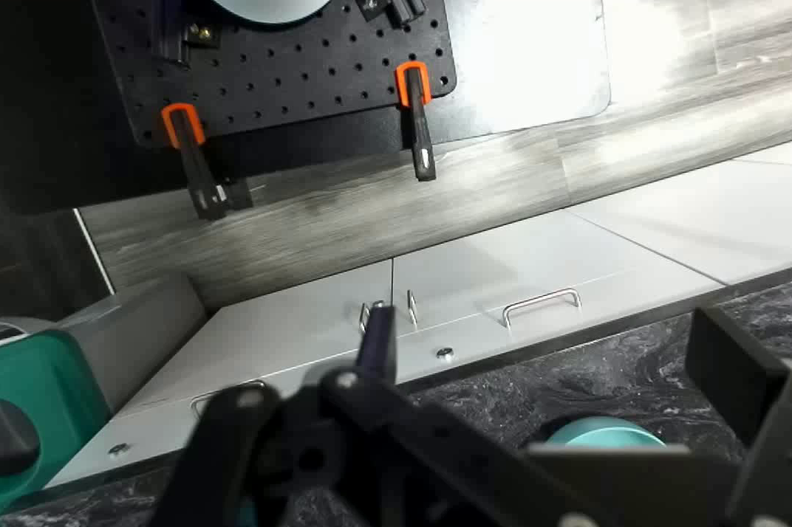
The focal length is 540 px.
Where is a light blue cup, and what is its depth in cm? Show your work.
Location: (601, 432)
Edge pixels: (555, 432), (649, 432)
Size in pixels = 649 - 555 = 94 px
Real size ≈ 10.1 cm
Depth = focal length * real size / size in pixels = 540 * 10.1 / 94 = 58.0 cm
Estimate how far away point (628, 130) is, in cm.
140.3
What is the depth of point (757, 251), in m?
0.737
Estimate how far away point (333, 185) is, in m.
1.402
